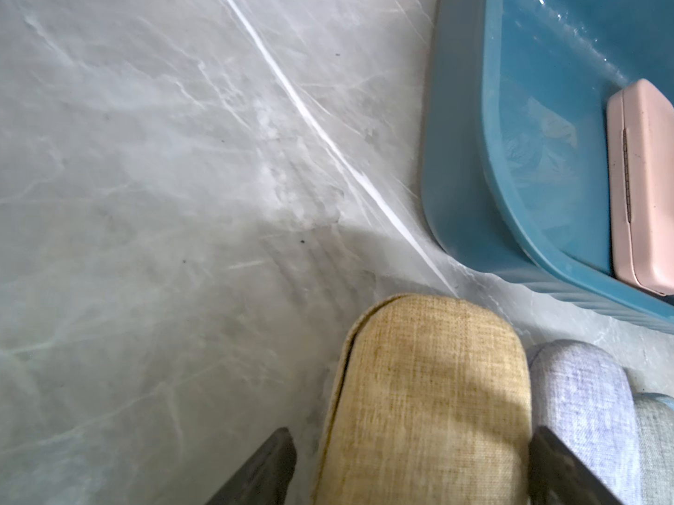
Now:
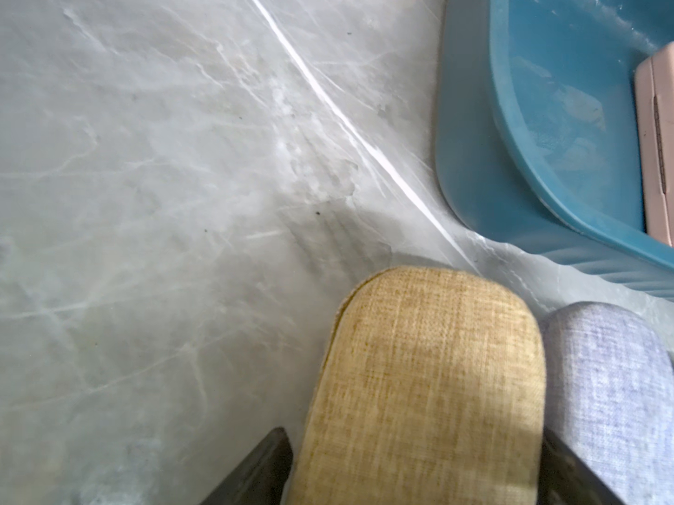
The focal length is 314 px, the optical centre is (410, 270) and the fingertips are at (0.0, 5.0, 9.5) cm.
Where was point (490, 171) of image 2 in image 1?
[474, 210]
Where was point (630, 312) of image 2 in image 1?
[602, 351]
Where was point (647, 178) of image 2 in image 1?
[615, 206]
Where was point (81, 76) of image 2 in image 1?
[45, 92]
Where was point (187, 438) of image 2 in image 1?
[162, 480]
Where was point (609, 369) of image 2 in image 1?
[587, 411]
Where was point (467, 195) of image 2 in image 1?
[451, 227]
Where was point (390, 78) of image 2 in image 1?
[378, 102]
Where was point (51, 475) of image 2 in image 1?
out of view
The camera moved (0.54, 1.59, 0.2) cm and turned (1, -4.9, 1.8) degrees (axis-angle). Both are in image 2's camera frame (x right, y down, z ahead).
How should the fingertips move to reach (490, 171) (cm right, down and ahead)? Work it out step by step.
In image 1: (474, 210)
Lens distortion: small
Without the rotation = (474, 210) rotated by (-1, 4.9, -1.8) degrees = (500, 212)
Shift in y = 212 - 171 = 41 px
Pixels from centre = 212 - 270 = -58 px
Depth = (focal length · move down - pixels from centre · move ahead) / shift = (314 · 1.59 - (-58) · 0.2) / 41 = (499.26 - (-11.6)) / 41 = 510.86 / 41 = 12.5 cm
Right of the camera ≈ 3.2 cm
Down from the camera ≈ -3.7 cm
From the fingertips = (right, down, depth) - fingertips = (3.2, -3.7, 12.5) - (0.0, 5.0, 9.5) = (3.2, -8.7, 3.0) cm
Between the fingers? no
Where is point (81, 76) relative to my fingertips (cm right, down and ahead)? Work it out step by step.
In image 1: (45, 92)
Lens distortion: small
Without the rotation = (45, 92) rotated by (-1, 4.9, -1.8) degrees = (101, 124)
Shift in y = 124 - 76 = 48 px
Pixels from centre = 124 - 270 = -146 px
Depth = (focal length · move down - pixels from centre · move ahead) / shift = (314 · 1.59 - (-146) · 0.2) / 48 = (499.26 - (-29.2)) / 48 = 528.46 / 48 = 11.0 cm
Right of the camera ≈ -11.6 cm
Down from the camera ≈ -6.4 cm
From the fingertips = (right, down, depth) - fingertips = (-11.6, -6.4, 11.0) - (0.0, 5.0, 9.5) = (-11.6, -11.4, 1.5) cm
Between the fingers? no
